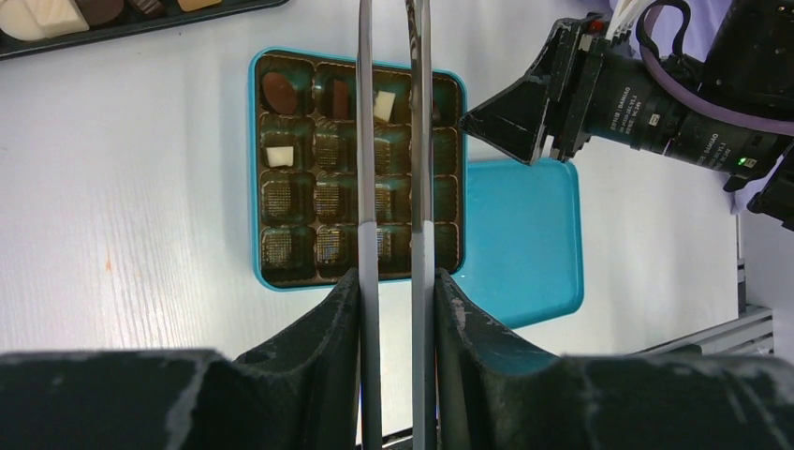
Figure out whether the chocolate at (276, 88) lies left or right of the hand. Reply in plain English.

Hmm, left.

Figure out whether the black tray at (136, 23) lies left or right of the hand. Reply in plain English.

Hmm, left.

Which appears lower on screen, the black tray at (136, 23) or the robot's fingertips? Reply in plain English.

In the picture, the robot's fingertips appear lower than the black tray at (136, 23).

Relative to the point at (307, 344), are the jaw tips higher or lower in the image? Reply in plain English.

The jaw tips are higher in the image.

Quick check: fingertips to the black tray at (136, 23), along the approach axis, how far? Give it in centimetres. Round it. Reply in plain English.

Around 22 cm to go.

